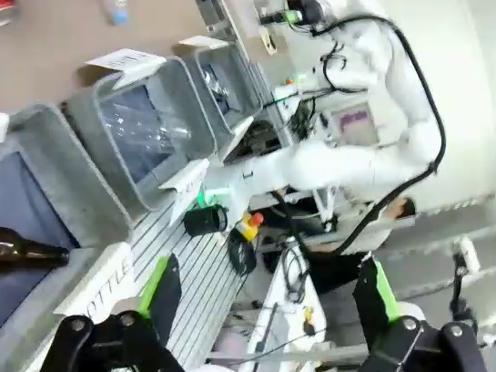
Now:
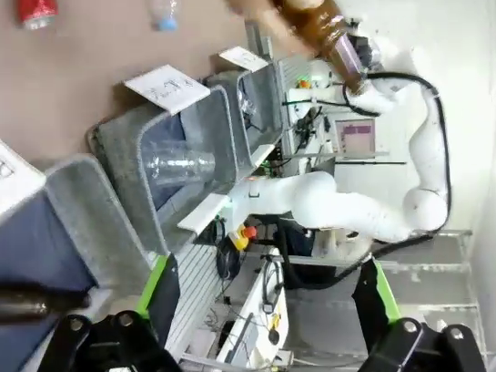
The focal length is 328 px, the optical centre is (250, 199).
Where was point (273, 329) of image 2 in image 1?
[307, 322]
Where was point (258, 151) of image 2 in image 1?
[237, 125]
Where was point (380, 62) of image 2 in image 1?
[333, 14]
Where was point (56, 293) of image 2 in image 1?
[31, 242]
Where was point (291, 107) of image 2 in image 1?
[280, 104]
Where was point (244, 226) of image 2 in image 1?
[249, 214]
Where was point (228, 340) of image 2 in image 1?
[255, 332]
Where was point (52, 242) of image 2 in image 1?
[28, 200]
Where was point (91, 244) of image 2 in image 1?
[67, 202]
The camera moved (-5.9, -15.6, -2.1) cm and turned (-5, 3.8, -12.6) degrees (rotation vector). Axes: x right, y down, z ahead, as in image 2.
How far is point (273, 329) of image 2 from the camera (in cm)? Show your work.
Match in image 1: (307, 322)
Lens distortion: too large to triangulate
Depth by eye ≈ 140.9 cm
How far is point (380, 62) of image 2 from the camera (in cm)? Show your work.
Match in image 1: (333, 14)
Lens distortion: too large to triangulate
Depth by eye ≈ 80.2 cm
